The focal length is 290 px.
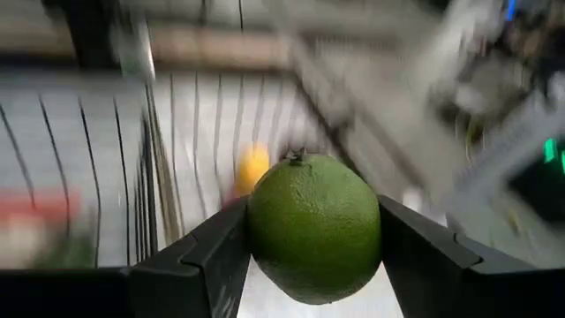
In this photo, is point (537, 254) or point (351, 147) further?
point (537, 254)

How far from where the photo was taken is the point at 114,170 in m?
0.374

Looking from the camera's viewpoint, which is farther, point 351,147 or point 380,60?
point 380,60

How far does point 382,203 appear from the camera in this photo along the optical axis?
0.318 ft

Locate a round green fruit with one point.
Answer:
(314, 224)

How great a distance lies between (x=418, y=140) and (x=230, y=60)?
89.18 inches

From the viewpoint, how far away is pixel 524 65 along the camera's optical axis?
2459 mm

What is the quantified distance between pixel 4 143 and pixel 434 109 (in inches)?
132.71

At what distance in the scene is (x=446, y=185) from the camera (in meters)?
1.608

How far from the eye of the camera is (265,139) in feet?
1.656

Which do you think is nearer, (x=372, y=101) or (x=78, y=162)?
(x=78, y=162)

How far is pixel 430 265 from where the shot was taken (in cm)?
7.0

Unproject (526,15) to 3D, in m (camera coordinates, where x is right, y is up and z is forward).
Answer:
(2.124, 1.278, 2.507)

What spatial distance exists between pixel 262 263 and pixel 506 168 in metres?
1.614

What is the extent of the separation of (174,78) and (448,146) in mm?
2689

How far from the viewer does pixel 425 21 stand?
14.558 feet

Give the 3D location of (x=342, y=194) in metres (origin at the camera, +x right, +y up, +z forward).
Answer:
(0.017, -0.010, 0.085)

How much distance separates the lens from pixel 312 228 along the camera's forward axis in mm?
80
